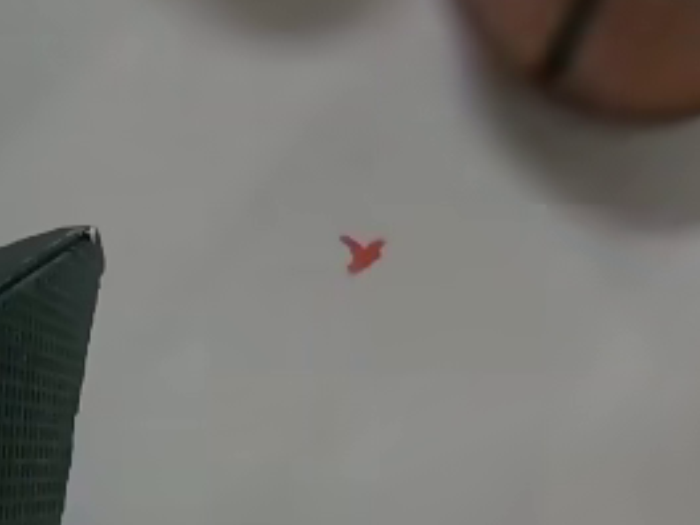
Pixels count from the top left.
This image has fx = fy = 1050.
| range pixel (6, 473) to pixel (14, 491) (millimeters) | 2 |
| estimated depth of pixel (422, 274) (millimeters) | 296 |
| pixel (611, 274) or pixel (6, 473) farther away | pixel (611, 274) |
| deeper of pixel (49, 269) and pixel (401, 242) | pixel (401, 242) |
| farthest of pixel (319, 202) and pixel (14, 491) | pixel (319, 202) |
| pixel (401, 242) → pixel (611, 274) length (millimeters) | 62 |
| Euclidean pixel (422, 274)–pixel (319, 202) (millimeters) | 36 |
